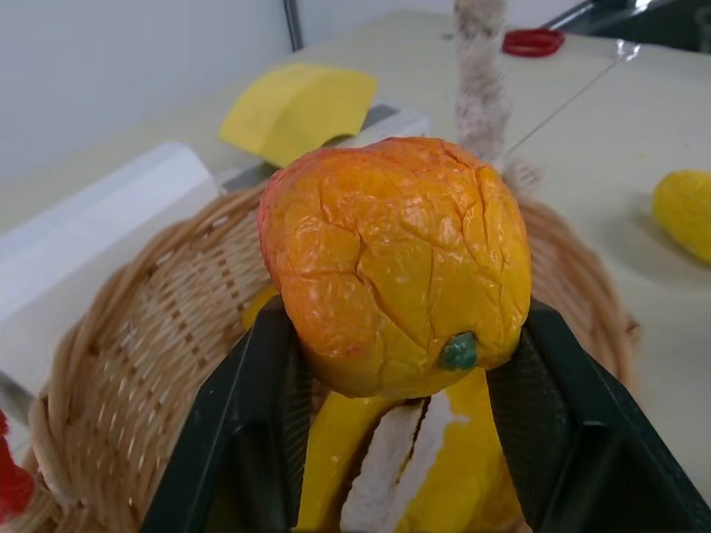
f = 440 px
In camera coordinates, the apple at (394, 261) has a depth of 2.8in.
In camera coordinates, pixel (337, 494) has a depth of 6.7in.
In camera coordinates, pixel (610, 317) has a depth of 5.4in.
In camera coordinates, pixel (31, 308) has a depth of 8.6in.
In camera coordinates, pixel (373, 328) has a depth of 2.8in.
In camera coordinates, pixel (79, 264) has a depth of 9.0in.
